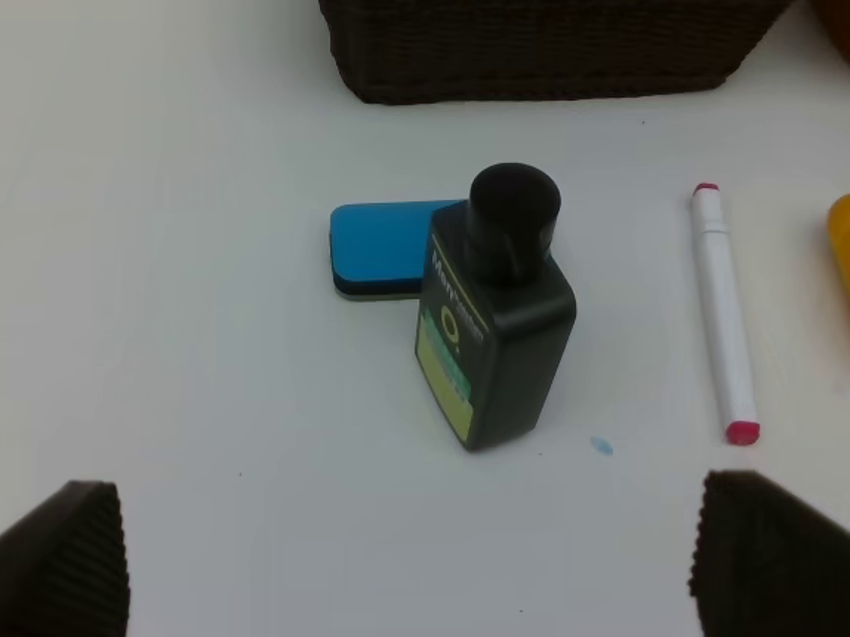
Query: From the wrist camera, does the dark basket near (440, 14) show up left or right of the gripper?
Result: right
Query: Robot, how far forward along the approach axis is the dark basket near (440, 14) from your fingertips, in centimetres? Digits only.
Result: 37.2
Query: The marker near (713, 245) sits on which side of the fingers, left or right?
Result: right
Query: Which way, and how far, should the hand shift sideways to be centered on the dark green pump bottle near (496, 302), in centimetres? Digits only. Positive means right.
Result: 3.9
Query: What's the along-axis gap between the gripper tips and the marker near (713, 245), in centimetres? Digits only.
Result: 33.1
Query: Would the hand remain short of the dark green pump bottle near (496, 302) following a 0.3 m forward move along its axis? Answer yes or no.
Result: no
